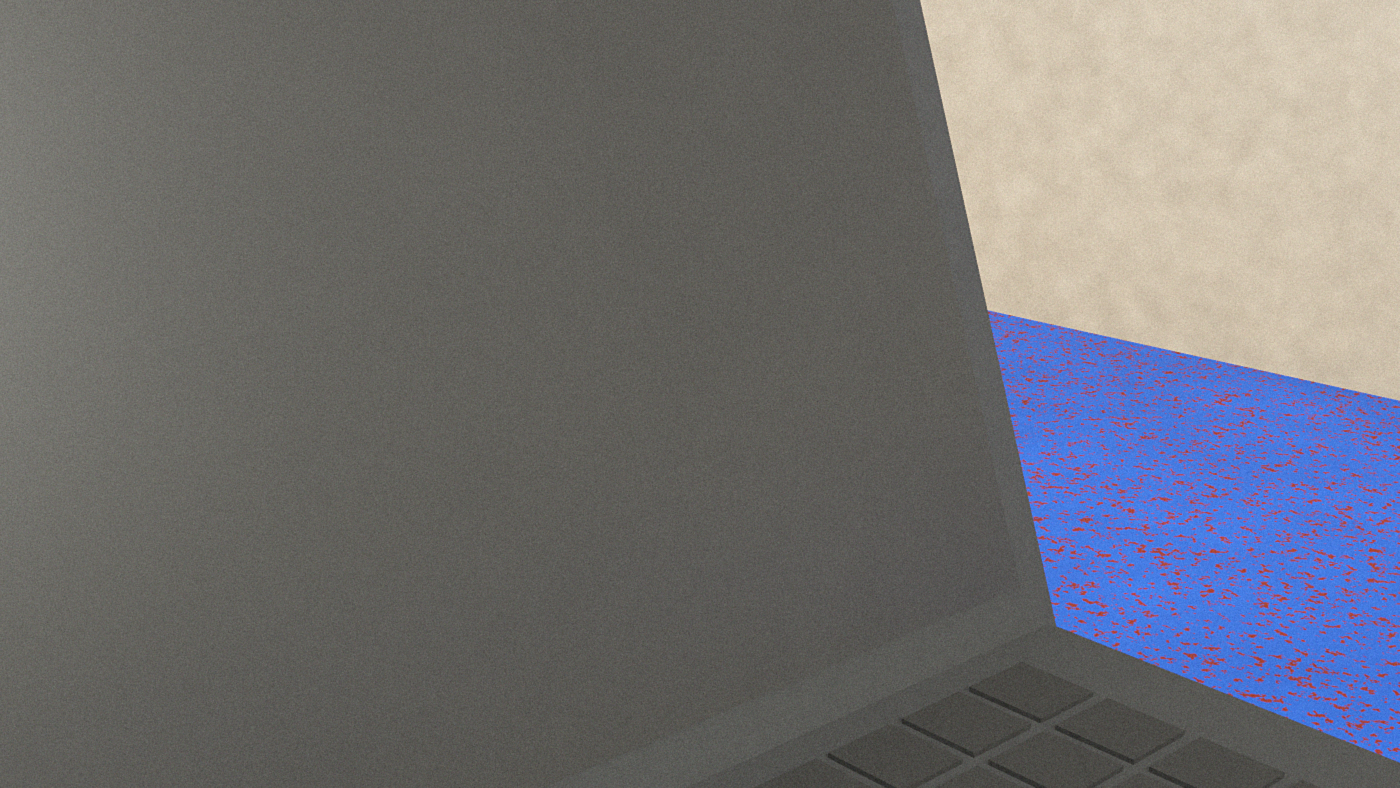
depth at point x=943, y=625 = 0.327 m
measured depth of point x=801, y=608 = 0.303 m
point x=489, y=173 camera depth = 0.271 m
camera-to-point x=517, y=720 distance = 0.262 m
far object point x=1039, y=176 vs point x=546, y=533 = point x=1039, y=176
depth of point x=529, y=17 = 0.280 m
